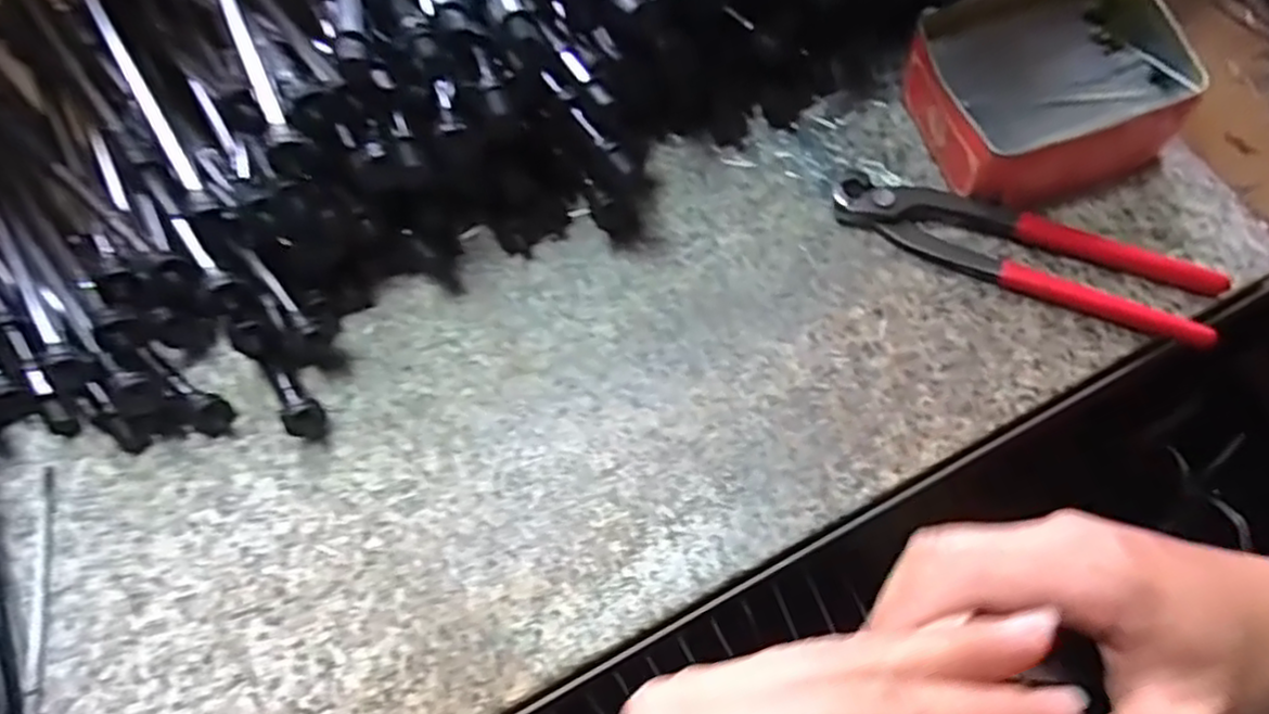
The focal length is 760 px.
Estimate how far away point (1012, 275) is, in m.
0.374
